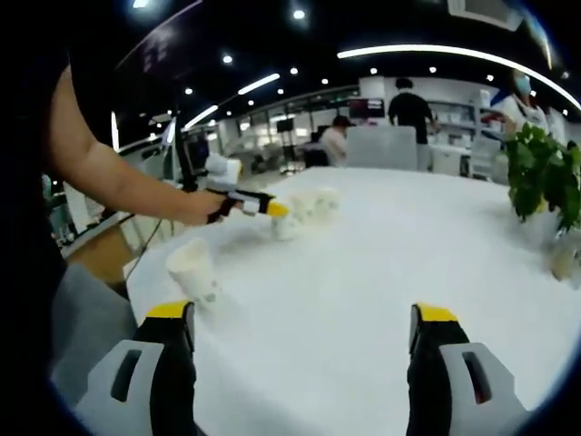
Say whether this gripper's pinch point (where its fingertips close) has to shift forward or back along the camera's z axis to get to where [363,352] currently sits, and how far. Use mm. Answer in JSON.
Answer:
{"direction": "forward", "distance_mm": 50}

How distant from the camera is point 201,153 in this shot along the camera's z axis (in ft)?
17.361

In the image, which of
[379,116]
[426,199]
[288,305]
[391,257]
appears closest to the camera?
[288,305]

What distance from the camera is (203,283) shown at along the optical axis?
0.239 meters

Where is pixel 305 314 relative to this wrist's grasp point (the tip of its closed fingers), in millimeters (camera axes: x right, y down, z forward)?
(-3, 77, 121)

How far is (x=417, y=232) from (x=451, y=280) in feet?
0.537

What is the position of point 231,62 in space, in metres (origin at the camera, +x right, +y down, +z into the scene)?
(-1.374, -3.170, 2.685)

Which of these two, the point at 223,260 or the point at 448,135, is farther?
the point at 448,135

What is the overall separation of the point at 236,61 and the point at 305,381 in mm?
4434

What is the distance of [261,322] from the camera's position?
24.1cm

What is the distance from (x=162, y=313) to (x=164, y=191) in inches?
11.20

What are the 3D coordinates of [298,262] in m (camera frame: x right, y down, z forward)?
(-0.003, 0.080, 0.360)

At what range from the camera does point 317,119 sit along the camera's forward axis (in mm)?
5387

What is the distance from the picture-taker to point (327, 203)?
19.04 inches

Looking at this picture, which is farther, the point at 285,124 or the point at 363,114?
the point at 285,124

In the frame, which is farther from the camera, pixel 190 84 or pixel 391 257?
pixel 190 84

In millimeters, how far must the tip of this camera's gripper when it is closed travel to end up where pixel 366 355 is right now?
128

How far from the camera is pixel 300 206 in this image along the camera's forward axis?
1.511ft

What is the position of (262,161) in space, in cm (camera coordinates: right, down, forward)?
(-114.5, -184.5, 569.5)

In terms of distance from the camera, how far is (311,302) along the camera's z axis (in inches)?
10.52

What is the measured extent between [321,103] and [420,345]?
6270mm

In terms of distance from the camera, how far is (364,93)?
4114 millimetres

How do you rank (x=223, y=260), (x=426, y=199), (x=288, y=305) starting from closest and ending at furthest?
1. (x=288, y=305)
2. (x=223, y=260)
3. (x=426, y=199)

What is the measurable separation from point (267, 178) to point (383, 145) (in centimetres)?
424.1

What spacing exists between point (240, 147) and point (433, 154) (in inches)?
204.53

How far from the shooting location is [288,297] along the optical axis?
0.284 meters

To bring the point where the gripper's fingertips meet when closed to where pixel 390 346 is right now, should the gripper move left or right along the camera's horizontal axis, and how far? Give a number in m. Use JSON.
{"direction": "right", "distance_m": 0.097}
